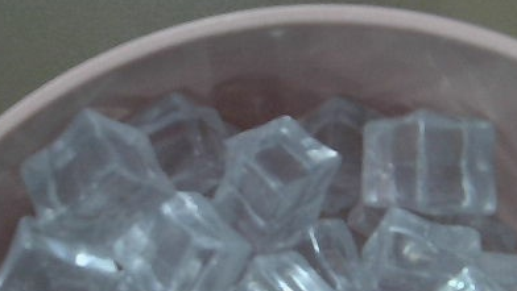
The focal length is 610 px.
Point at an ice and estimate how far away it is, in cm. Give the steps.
Pixel: (429, 161)
Edges: (363, 162), (493, 162)
Size in the image = 493 − 363 = 130 px
Real size ≈ 3.1 cm
Distance from the camera = focal length × real size ÷ size in the image = 610 × 3.1 ÷ 130 = 14.5 cm
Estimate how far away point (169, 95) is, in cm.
15.8
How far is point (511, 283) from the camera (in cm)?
14.9
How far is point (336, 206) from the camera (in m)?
0.155
